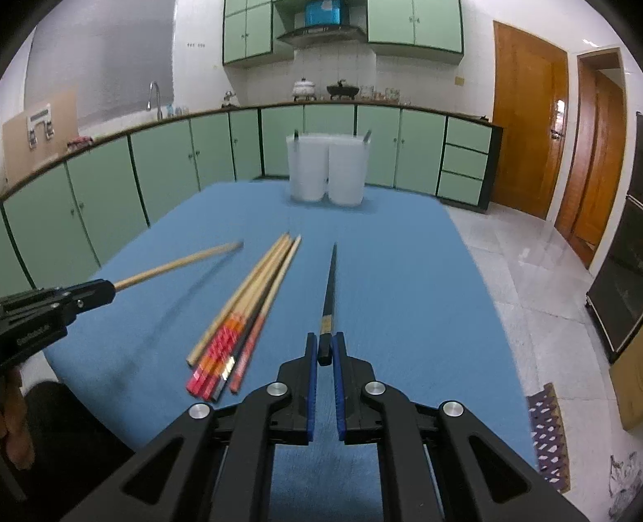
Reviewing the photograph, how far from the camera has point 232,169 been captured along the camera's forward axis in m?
1.981

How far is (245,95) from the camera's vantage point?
247.0 centimetres

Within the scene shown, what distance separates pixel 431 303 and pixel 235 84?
3.119m

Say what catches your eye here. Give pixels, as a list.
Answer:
- black chopstick (329, 291)
- range hood (319, 34)

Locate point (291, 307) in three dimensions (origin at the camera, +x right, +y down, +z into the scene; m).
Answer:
(-0.029, 0.046, 0.246)

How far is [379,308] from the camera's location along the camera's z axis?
244 mm

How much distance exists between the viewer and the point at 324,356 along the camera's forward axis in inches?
4.58

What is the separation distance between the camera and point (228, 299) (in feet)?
0.834

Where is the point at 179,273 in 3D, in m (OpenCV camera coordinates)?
(-0.185, 0.014, 0.292)

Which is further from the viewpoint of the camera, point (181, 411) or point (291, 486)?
point (181, 411)

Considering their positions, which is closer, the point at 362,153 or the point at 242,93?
the point at 362,153

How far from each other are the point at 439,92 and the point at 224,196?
237.3cm

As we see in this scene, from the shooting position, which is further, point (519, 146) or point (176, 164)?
point (519, 146)

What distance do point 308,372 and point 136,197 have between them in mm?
1649

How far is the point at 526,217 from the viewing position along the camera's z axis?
1.911 metres

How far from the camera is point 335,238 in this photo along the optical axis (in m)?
0.361

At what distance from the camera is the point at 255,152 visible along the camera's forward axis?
2223mm

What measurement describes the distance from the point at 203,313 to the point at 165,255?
163 mm
